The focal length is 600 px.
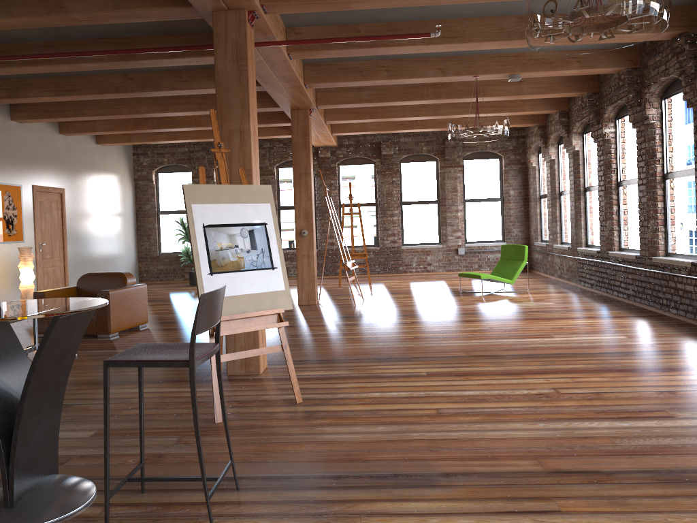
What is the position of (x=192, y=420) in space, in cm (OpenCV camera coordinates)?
(-102, 122, 395)

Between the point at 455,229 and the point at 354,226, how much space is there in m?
2.38

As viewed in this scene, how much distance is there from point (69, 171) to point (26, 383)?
389 inches

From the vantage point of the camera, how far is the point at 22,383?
2875mm

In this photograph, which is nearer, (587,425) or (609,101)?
(587,425)

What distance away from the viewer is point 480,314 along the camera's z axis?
7.93 m

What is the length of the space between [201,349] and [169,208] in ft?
41.4

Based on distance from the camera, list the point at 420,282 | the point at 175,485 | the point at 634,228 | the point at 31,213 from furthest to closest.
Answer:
the point at 420,282, the point at 31,213, the point at 634,228, the point at 175,485

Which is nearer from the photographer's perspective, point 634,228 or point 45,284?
point 634,228

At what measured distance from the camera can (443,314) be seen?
317 inches

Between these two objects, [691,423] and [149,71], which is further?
[149,71]

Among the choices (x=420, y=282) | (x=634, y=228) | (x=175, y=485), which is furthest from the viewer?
(x=420, y=282)

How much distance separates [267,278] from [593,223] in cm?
758

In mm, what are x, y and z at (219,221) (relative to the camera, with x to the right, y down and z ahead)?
(-905, -84, 4231)

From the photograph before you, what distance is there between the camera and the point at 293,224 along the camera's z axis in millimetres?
14523

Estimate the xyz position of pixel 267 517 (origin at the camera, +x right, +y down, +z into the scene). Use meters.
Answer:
(-0.35, 1.22, 2.59)

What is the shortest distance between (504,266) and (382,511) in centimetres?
820

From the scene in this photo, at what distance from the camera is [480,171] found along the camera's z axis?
46.9ft

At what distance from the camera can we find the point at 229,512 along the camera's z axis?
265cm

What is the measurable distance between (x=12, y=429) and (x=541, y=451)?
260cm

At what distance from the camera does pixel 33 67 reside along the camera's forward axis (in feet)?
22.0

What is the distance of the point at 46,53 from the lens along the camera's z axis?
6.00m

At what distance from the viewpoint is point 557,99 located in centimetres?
1067
